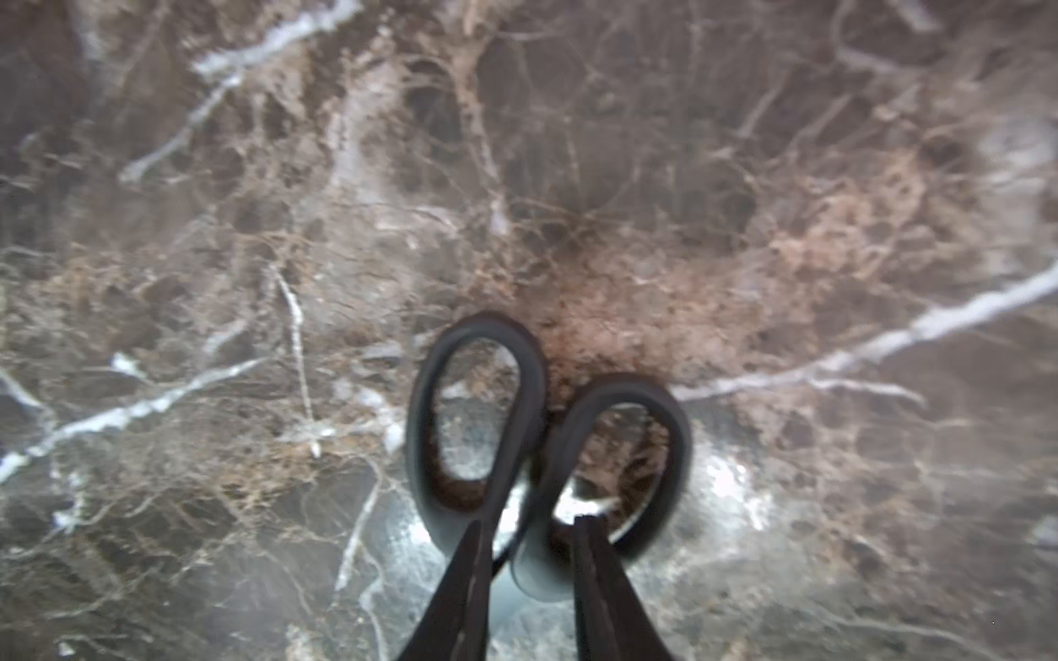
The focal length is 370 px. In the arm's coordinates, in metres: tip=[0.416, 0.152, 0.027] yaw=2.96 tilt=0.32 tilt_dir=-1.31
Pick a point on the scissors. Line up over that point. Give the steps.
Scissors: at (541, 568)
Spot straight below the gripper: (530, 523)
Offset right in the image ≈ 0.003 m
Offset up in the image ≈ -0.013 m
Image right, in the arm's axes = (cos(yaw), sin(yaw)) = (cos(2.96), sin(2.96)) = (-0.984, 0.181)
Image up, in the arm's axes = (-sin(yaw), cos(yaw)) = (-0.181, -0.984)
Move = offset right × image right + offset up × image up = 0.003 × (-0.984, 0.181) + (-0.013) × (-0.181, -0.984) = (-0.001, 0.013) m
Target = tip + move = (0.416, 0.152) + (-0.001, 0.013) = (0.415, 0.165) m
Distance to move = √((-0.001)² + 0.013²) = 0.013 m
Already lined up (within 0.02 m)? 0.013 < 0.02, so yes
